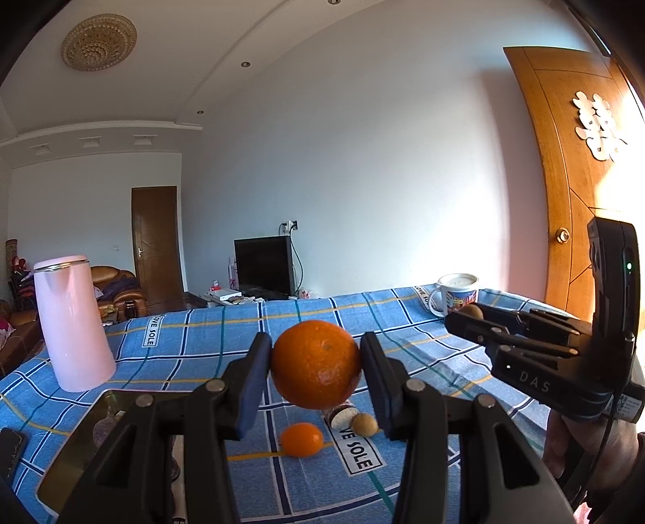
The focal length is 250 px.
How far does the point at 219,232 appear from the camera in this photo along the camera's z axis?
2816 mm

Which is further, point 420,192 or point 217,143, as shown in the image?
point 217,143

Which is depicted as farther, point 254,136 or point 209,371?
point 254,136

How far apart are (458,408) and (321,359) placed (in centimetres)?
5.8

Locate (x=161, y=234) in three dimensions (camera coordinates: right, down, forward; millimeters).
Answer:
(-2712, -731, 3700)

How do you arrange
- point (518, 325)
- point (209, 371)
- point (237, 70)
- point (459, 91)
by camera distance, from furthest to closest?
point (237, 70) → point (459, 91) → point (209, 371) → point (518, 325)

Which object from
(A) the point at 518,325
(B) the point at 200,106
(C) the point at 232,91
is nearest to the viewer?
(A) the point at 518,325

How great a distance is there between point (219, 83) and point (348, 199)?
7.269 ft

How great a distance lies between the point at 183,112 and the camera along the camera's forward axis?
2452 millimetres

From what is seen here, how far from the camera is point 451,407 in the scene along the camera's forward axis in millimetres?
66

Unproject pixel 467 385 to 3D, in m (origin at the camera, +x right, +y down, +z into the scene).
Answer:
(0.198, 0.143, 0.255)

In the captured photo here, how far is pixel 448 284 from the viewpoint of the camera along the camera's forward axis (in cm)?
46.6

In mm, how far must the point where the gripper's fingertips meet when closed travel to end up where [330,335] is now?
27

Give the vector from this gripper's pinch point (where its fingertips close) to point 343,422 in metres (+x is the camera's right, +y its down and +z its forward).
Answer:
(0.029, 0.117, 0.092)

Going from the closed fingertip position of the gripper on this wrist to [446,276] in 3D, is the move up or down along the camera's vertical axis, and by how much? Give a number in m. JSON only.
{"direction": "up", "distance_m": 0.033}

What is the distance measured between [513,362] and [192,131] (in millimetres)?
4213

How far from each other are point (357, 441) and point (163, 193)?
4.692m

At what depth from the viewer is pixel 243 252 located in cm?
211.6

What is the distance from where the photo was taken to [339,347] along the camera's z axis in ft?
0.338

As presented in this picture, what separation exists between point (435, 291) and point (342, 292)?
1.158 m

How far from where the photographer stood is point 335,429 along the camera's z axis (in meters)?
0.221

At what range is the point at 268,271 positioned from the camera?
6.241 ft

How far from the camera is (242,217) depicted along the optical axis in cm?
239.8

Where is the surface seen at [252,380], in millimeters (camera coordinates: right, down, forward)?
(-23, 38, 81)

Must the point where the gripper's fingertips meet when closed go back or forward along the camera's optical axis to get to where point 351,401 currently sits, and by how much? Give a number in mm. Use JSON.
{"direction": "forward", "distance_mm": 143}

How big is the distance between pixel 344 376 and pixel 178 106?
142.33 inches

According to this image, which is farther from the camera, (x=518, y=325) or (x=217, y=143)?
(x=217, y=143)
